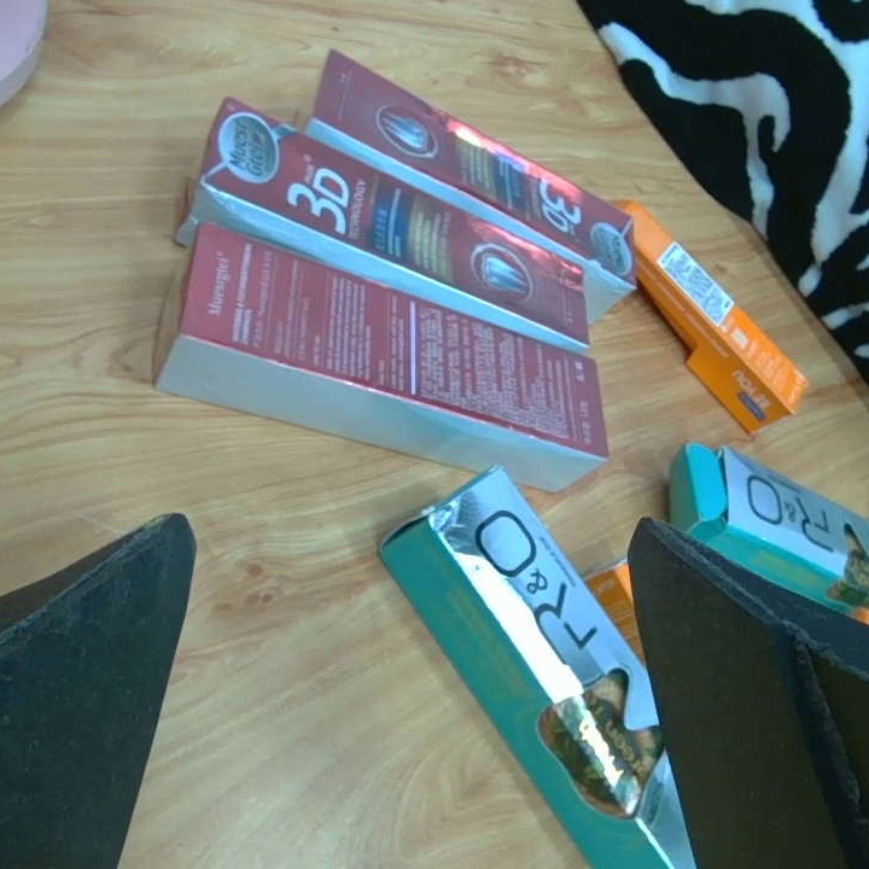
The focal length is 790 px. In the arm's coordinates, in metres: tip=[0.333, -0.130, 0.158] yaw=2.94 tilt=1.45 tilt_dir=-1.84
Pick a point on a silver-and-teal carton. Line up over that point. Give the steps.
Silver-and-teal carton: pixel (538, 649)
Going straight down, the gripper lands at: (205, 707)
Offset right in the picture ≈ 0.110 m
Offset up in the picture ≈ 0.026 m
Picture right, in the arm's axes = (cos(yaw), sin(yaw)) = (cos(2.94), sin(2.94)) = (-0.980, 0.200)
Picture up, in the arm's axes = (-sin(yaw), cos(yaw)) = (-0.200, -0.980)
Move = offset right · picture right + offset up · picture up = 0.110 · (-0.980, 0.200) + 0.026 · (-0.200, -0.980) = (-0.113, -0.003) m
New position = tip + move = (0.333, -0.130) + (-0.113, -0.003) = (0.220, -0.133) m
Distance to move = √((-0.113)² + (-0.003)²) = 0.113 m
Already lined up (within 0.02 m)? 0.113 ≥ 0.02, so no
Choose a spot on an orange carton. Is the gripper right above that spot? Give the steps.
Orange carton: pixel (736, 360)
Going straight down, the gripper lands at: (205, 707)
Offset right in the picture ≈ 0.279 m
Offset up in the picture ≈ 0.227 m
Picture right, in the arm's axes = (cos(yaw), sin(yaw)) = (cos(2.94), sin(2.94)) = (-0.980, 0.200)
Picture up, in the arm's axes = (-sin(yaw), cos(yaw)) = (-0.200, -0.980)
Move = offset right · picture right + offset up · picture up = 0.279 · (-0.980, 0.200) + 0.227 · (-0.200, -0.980) = (-0.319, -0.167) m
New position = tip + move = (0.333, -0.130) + (-0.319, -0.167) = (0.014, -0.297) m
Distance to move = √((-0.319)² + (-0.167)²) = 0.360 m
Lined up (within 0.02 m)? 0.360 ≥ 0.02, so no
